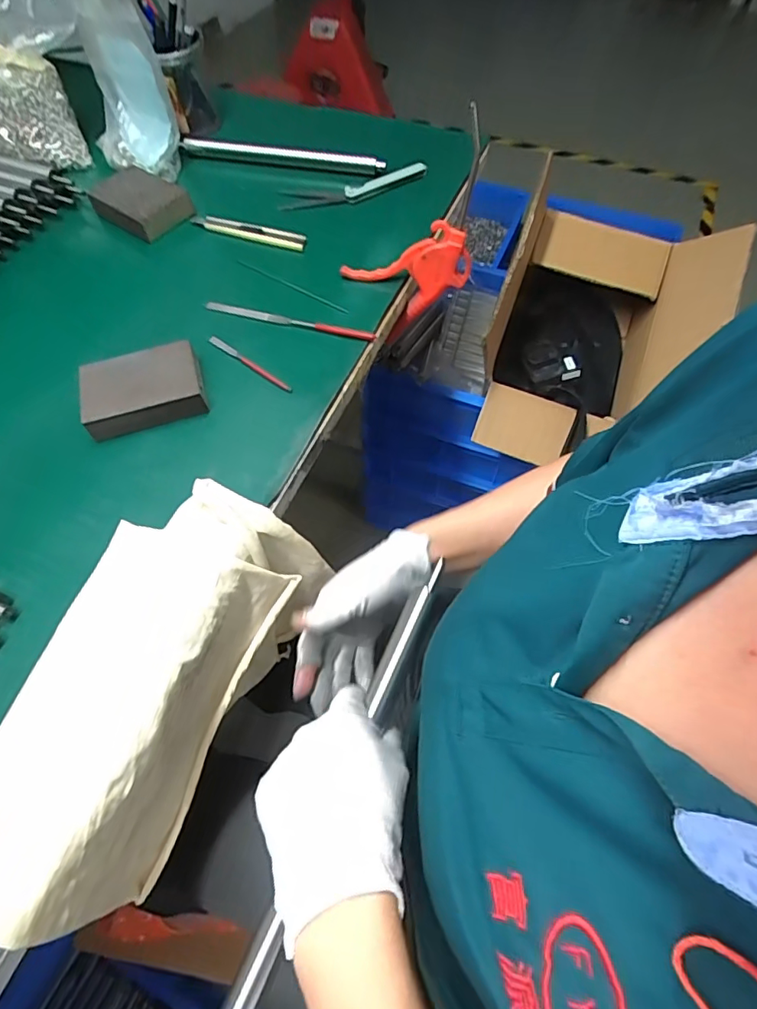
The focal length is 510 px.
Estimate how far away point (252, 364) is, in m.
0.466
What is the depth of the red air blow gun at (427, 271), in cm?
51.8
